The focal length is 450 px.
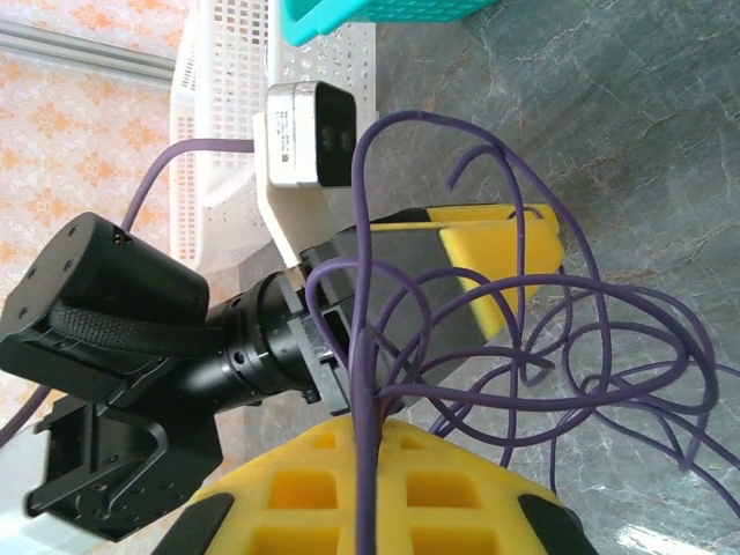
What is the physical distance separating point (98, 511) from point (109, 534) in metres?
0.023

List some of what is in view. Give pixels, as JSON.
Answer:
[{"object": "purple cables", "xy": [613, 382]}]

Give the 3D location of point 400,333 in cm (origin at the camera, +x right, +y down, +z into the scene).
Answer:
(0.8, 1.8, 13.3)

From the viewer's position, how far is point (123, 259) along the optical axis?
6.84 inches

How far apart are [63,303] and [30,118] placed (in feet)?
2.405

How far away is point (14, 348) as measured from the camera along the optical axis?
168 mm

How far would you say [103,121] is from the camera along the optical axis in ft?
2.455

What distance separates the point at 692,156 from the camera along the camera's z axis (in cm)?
17.5

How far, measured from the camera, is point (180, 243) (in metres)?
0.733

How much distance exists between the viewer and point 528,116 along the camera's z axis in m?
0.243

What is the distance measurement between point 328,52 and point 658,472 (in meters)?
0.320

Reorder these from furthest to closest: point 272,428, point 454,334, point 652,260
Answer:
point 272,428 → point 652,260 → point 454,334

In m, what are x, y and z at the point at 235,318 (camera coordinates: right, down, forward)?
(-0.058, 0.019, 0.187)

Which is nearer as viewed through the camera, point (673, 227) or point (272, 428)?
point (673, 227)

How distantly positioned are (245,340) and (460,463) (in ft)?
0.411

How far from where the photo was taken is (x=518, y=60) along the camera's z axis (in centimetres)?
24.9

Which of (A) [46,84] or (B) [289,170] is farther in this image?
(A) [46,84]

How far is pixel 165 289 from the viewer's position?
186 mm
